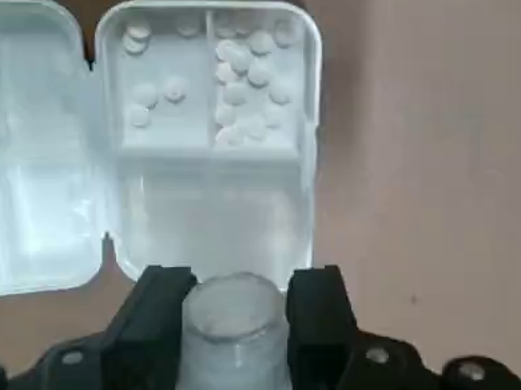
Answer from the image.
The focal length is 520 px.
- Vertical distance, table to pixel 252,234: 2.0 cm
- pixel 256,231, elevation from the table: 2.0 cm
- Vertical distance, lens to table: 18.7 cm
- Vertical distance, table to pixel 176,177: 1.6 cm
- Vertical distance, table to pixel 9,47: 1.6 cm
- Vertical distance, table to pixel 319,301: 8.6 cm
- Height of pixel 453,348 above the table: 0.0 cm
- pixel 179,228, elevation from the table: 1.6 cm
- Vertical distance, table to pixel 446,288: 0.0 cm
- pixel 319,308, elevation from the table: 8.9 cm
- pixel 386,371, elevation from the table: 11.5 cm
